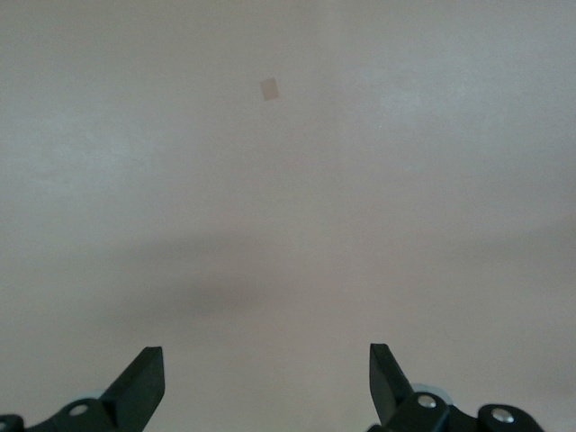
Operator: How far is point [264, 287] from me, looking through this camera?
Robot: 22.9 inches
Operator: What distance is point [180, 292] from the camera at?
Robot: 23.1 inches
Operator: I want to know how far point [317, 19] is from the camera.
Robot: 20.0 inches
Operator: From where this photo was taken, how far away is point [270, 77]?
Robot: 20.6 inches
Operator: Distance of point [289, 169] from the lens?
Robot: 21.5 inches
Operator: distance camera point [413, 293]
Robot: 22.6 inches
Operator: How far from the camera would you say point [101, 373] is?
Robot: 24.3 inches
